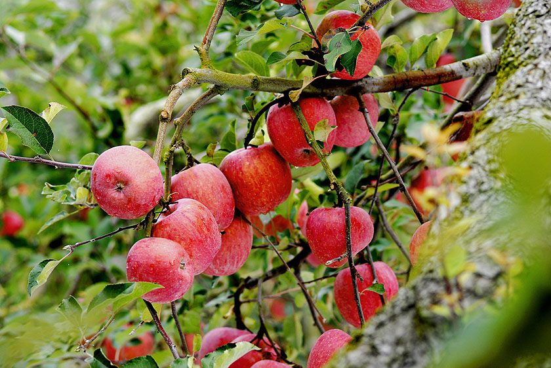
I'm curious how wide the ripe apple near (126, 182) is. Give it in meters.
Somewhere near 0.078 meters.

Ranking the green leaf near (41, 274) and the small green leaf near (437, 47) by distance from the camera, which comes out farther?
My answer is the small green leaf.

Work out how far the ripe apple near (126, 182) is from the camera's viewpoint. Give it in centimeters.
Approximately 73.6 centimeters.

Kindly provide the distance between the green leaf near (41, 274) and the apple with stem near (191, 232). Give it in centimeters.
Just about 16.9 centimeters.

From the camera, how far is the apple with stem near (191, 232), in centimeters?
Roughly 76.0 centimeters from the viewpoint.

